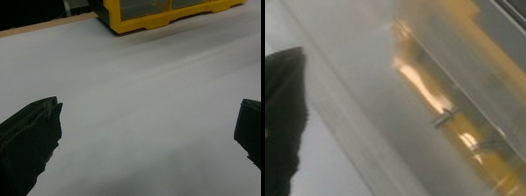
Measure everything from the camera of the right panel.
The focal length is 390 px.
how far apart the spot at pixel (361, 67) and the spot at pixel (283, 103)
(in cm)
27.2

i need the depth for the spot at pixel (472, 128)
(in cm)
31.3

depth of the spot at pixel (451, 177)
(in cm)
32.1

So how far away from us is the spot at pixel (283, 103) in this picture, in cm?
8.3

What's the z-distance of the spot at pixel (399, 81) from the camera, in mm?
351

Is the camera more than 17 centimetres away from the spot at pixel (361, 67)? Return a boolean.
True

